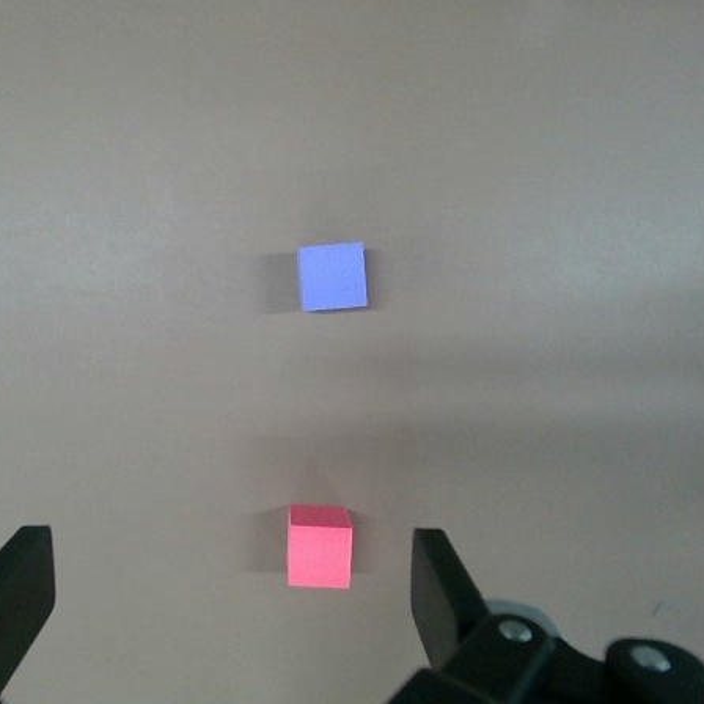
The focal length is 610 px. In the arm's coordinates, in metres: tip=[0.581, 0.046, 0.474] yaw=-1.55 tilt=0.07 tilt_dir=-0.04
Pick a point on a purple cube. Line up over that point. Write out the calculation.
Purple cube: at (333, 271)
Where the gripper would land: (260, 382)
Error right in the image: about 0.072 m
Error up in the image: about 0.111 m
Image right, in the arm's axes = (cos(yaw), sin(yaw)) = (cos(-1.55), sin(-1.55)) = (0.021, -1.000)
Image up, in the arm's axes = (-sin(yaw), cos(yaw)) = (1.000, 0.021)
Move = error right * image right + error up * image up = 0.072 * (0.021, -1.000) + 0.111 * (1.000, 0.021) = (0.113, -0.070) m
Target = tip + move = (0.581, 0.046) + (0.113, -0.070) = (0.694, -0.024) m
Length of the move = sqrt(0.113^2 + (-0.070)^2) = 0.133 m
Lined up before moving (within 0.02 m)? 0.133 >= 0.02, so no
